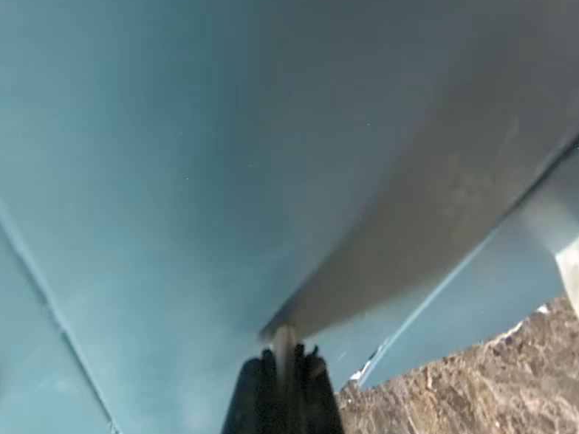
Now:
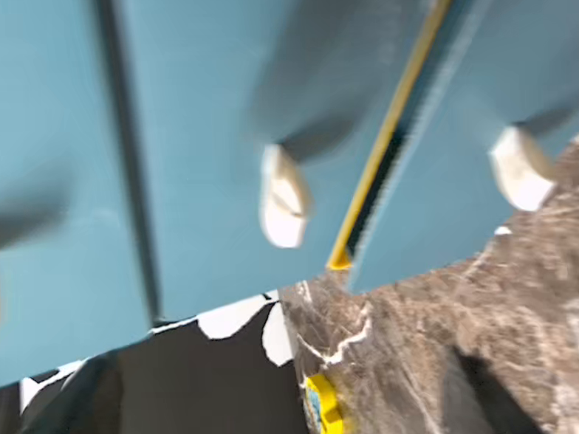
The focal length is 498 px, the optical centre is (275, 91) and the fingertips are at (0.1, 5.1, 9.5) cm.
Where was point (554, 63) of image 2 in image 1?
out of view
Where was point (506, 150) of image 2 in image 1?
[577, 260]
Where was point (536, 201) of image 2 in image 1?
out of view
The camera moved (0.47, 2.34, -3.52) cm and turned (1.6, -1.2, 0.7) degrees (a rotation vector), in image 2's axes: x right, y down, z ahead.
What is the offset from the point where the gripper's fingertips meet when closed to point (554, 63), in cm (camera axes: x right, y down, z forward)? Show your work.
Match in image 1: out of view, so can't triangulate
Depth ≈ 13.5 cm
Right of the camera = (x - centre x) * depth / focal length = (554 - 275) * 13.5 / 498 = 7.6 cm
Down from the camera = (y - centre y) * depth / focal length = (63 - 91) * 13.5 / 498 = -0.8 cm
From the fingertips = (right, down, depth) - fingertips = (7.6, -0.8, 13.5) - (0.1, 5.1, 9.5) = (7.5, -5.9, 4.0) cm
Would the fingertips close on that exact spot? no
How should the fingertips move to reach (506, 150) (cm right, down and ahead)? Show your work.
Match in image 1: (577, 260)
Lens distortion: small
Without the rotation = (577, 260) rotated by (-1.6, 1.2, -0.7) degrees = (597, 274)
Disparity in y = 274 - 150 = 124 px
Pixels from centre = 274 - 91 = 183 px
Depth = (focal length * move down - pixels from centre * move ahead) / disparity = (498 * 2.34 - 183 * (-3.52)) / 124 = (1165.32 - (-644.16)) / 124 = 1809.48 / 124 = 14.6 cm
Right of the camera = (x - centre x) * depth / focal length = (506 - 275) * 14.6 / 498 = 6.8 cm
Down from the camera = (y - centre y) * depth / focal length = (150 - 91) * 14.6 / 498 = 1.7 cm
From the fingertips = (right, down, depth) - fingertips = (6.8, 1.7, 14.6) - (0.1, 5.1, 9.5) = (6.7, -3.4, 5.1) cm
Would the fingertips close on that exact spot? no
